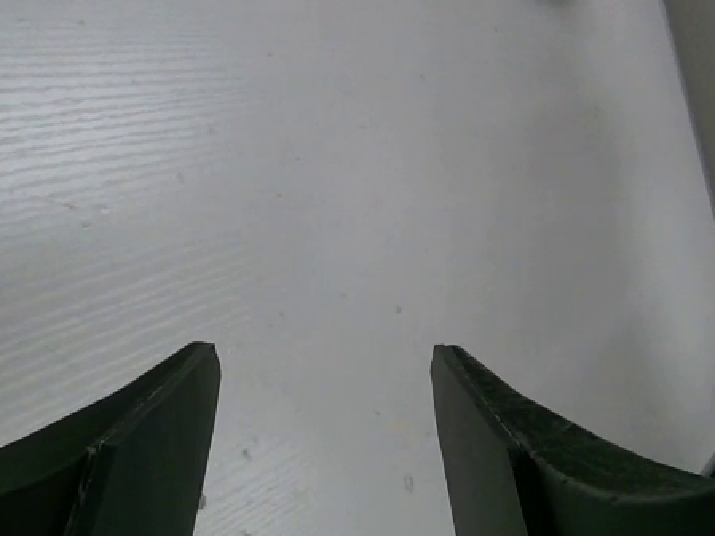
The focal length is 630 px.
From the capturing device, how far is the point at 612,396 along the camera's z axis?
430 millimetres

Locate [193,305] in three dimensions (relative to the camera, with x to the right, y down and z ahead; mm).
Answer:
(-62, 14, 235)

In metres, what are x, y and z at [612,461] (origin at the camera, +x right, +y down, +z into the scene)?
(0.032, 0.024, 0.078)

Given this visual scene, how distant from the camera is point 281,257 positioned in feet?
0.869

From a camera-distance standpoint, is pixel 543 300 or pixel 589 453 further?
pixel 543 300

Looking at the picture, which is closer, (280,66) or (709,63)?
(280,66)

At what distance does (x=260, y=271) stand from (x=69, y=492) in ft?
0.619

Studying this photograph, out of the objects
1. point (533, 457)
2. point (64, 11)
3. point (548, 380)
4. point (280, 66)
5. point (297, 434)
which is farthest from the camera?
point (548, 380)

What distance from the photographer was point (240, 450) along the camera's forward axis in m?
0.239

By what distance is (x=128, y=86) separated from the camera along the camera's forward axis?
231 millimetres

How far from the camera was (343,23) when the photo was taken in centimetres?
30.9

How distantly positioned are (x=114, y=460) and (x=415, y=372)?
0.771 ft

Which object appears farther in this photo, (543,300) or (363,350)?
(543,300)

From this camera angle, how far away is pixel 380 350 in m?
0.295

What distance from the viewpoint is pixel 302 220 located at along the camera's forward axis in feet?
0.902

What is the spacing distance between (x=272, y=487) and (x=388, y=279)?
112 millimetres

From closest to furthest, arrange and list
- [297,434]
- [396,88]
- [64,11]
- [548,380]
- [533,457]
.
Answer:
[533,457]
[64,11]
[297,434]
[396,88]
[548,380]

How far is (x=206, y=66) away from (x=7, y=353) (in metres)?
0.134

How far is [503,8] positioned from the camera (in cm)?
40.7

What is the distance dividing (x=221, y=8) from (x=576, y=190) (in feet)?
0.911

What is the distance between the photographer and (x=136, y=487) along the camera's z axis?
9.1 cm

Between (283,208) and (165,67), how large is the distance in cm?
7.2

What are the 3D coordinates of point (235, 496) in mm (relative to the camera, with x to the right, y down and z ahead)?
(-47, 88, 235)
